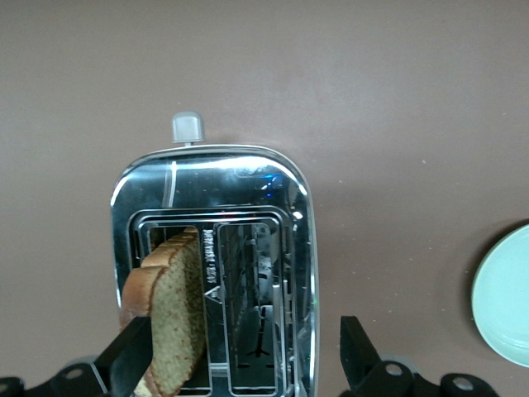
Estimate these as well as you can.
**If the robot must leave behind whichever item appears nearer the top of the photo, which of the slice @ (162,289) or the toaster @ (241,194) does it take?**
the slice

**Swinging the camera left or right: which one points it more at the slice @ (162,289)?**
left

